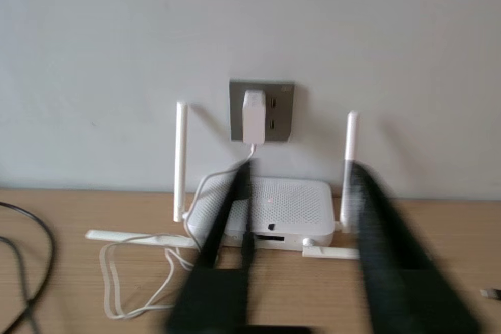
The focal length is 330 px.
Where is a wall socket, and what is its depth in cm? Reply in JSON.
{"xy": [278, 90], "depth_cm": 43.4}
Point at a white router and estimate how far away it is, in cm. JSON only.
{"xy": [294, 224], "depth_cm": 44.8}
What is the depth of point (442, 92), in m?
0.439
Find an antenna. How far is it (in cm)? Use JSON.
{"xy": [181, 106], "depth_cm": 44.2}
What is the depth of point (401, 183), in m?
0.534
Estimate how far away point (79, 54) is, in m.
0.410
